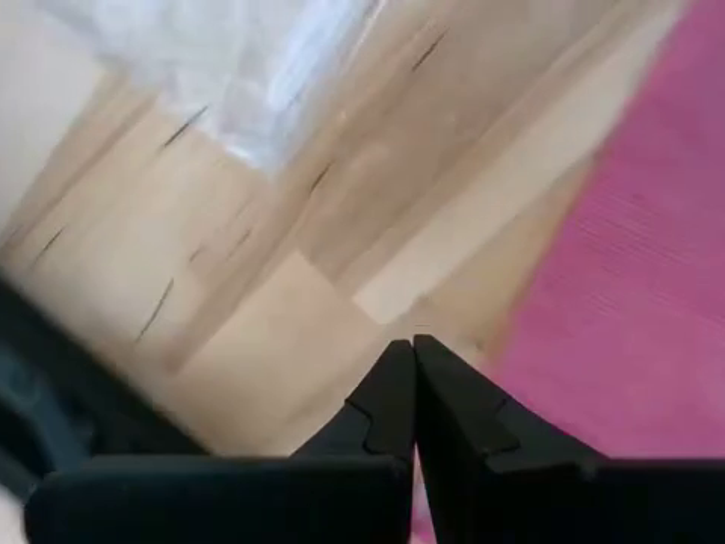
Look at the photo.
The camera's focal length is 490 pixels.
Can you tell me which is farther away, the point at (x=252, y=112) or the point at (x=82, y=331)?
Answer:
the point at (x=82, y=331)
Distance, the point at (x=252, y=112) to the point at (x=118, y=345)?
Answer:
roughly 10.7 cm
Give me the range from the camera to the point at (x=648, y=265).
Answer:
roughly 16.3 cm
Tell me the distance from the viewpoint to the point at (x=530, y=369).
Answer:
roughly 18.1 cm
